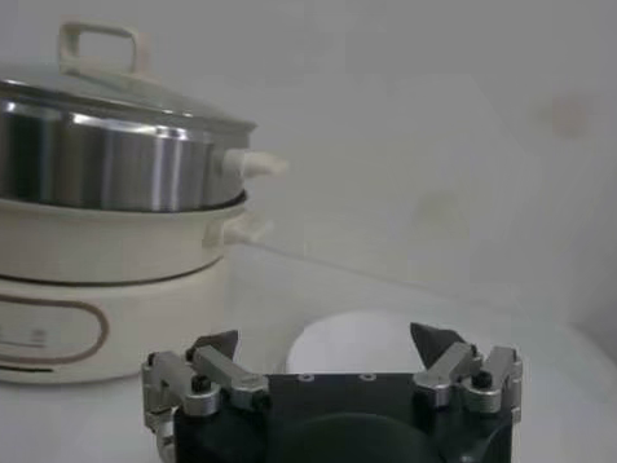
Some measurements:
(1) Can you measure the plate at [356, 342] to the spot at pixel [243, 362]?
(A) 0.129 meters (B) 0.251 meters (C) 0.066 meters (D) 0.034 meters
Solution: (A) 0.129 meters
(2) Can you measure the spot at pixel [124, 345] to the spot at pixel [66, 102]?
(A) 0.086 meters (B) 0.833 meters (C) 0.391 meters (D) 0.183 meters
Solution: (D) 0.183 meters
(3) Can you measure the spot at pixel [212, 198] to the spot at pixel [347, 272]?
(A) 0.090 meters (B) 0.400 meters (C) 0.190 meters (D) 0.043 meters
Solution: (B) 0.400 meters
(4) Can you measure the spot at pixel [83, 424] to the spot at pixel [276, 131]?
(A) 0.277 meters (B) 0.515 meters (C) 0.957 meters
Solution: (B) 0.515 meters
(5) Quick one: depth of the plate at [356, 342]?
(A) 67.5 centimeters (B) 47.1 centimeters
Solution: (B) 47.1 centimeters
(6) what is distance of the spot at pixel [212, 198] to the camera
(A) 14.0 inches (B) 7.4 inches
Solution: (A) 14.0 inches
